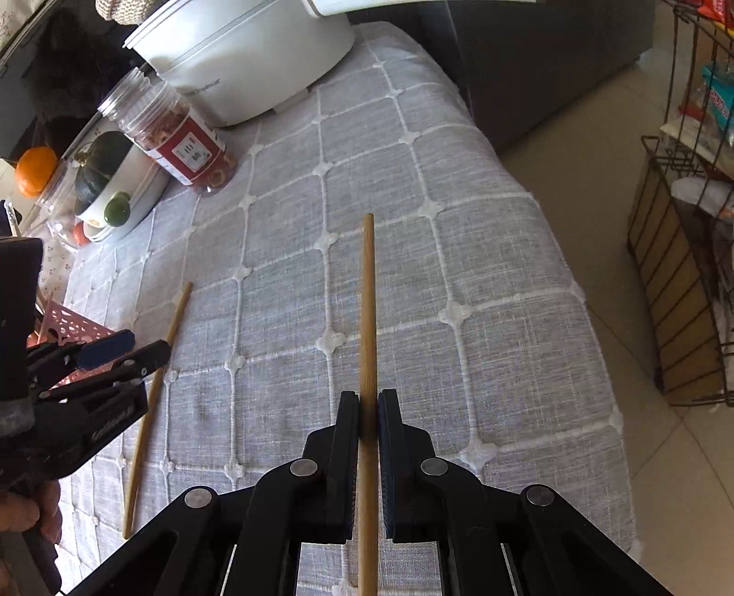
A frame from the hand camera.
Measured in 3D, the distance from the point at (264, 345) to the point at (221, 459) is 3 inches.
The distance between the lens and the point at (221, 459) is 7 inches.
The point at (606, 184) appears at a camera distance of 19 inches.
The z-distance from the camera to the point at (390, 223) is 8 inches.
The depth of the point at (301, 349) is 8 inches.
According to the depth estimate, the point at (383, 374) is 7 inches from the camera.
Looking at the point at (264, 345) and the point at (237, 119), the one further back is the point at (237, 119).
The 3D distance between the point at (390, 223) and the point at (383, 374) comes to 4 inches.
